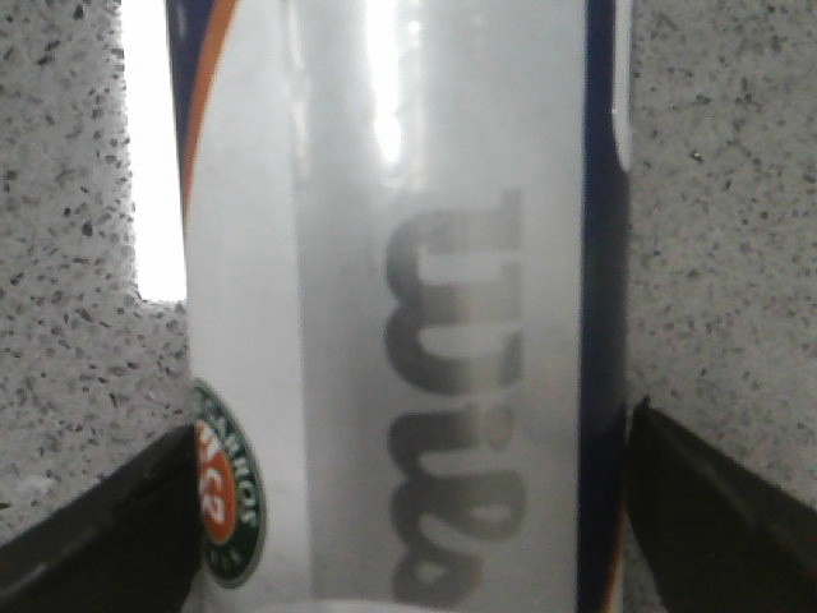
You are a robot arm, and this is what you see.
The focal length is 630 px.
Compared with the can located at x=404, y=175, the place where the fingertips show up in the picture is lower.
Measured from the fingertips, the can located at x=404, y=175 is 2.4 inches away.
